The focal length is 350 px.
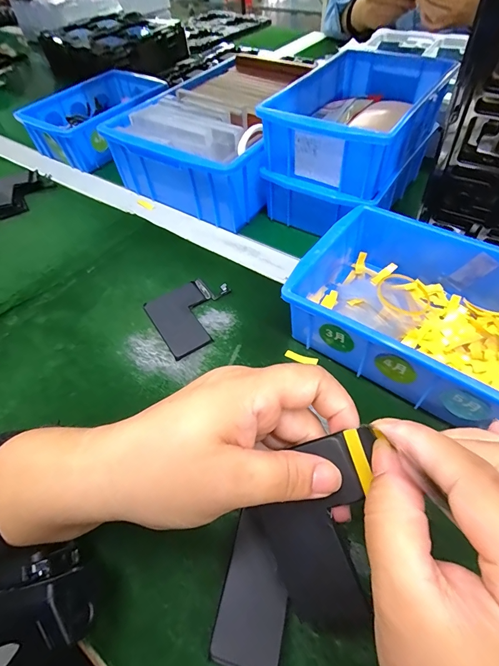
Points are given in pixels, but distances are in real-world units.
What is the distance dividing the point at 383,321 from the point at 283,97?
0.25 m

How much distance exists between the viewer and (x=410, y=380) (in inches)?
9.52

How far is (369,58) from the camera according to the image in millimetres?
405

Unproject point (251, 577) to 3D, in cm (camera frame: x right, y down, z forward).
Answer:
(0.1, 13.7, 19.5)

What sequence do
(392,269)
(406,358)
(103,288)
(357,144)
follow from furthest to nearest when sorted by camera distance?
(103,288) → (392,269) → (357,144) → (406,358)

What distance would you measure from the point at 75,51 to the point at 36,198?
44.9cm

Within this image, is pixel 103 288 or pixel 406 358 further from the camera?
pixel 103 288

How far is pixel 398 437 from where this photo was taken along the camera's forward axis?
0.13 m

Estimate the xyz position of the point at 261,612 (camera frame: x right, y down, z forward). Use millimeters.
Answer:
(6, 149, 186)

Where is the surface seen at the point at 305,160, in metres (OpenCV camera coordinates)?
(0.055, -0.168, 0.340)

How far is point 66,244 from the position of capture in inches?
16.17

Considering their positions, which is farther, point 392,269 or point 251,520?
point 392,269

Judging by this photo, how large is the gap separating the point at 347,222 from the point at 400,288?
80mm

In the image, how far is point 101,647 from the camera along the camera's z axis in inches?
7.55

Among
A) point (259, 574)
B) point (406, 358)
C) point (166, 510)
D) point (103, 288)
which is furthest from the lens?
point (103, 288)

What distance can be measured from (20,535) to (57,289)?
267 millimetres

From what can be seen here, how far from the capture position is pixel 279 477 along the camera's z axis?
14.1 centimetres

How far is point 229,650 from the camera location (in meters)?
0.18

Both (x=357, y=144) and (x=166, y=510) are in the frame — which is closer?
(x=166, y=510)

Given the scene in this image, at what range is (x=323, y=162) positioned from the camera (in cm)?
33.0

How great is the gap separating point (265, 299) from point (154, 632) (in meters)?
0.26

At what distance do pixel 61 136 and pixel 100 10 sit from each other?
65.9 cm

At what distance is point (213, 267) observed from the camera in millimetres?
365
